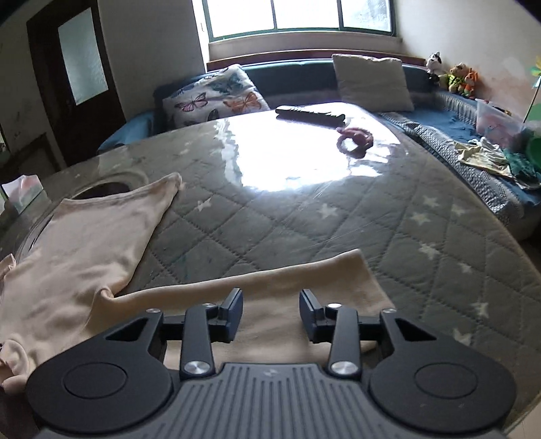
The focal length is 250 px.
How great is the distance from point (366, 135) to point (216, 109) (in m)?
1.291

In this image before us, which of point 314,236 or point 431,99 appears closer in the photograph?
point 314,236

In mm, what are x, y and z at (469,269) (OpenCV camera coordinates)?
(182, 32, 176)

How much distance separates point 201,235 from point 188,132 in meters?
0.393

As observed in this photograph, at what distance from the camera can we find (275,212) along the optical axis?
26.8 centimetres

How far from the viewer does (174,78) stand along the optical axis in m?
1.605

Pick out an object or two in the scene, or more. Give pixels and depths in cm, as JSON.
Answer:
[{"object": "dark remote control", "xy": [308, 114], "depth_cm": 49.3}, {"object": "plain cushion", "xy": [372, 81], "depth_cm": 150.6}]

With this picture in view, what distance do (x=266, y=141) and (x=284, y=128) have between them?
7.4 centimetres

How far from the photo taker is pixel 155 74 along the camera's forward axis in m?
1.554

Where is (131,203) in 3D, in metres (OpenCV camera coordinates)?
(-0.200, -0.045, 0.323)

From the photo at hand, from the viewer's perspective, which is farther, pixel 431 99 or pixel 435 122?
pixel 431 99

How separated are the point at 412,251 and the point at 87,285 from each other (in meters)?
0.318

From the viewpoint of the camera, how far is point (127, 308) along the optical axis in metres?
0.167

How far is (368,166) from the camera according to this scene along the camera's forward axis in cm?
32.1

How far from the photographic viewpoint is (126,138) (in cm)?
119.9

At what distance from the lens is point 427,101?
63.82 inches

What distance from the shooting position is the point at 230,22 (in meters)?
1.861

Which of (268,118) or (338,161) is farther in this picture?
(268,118)
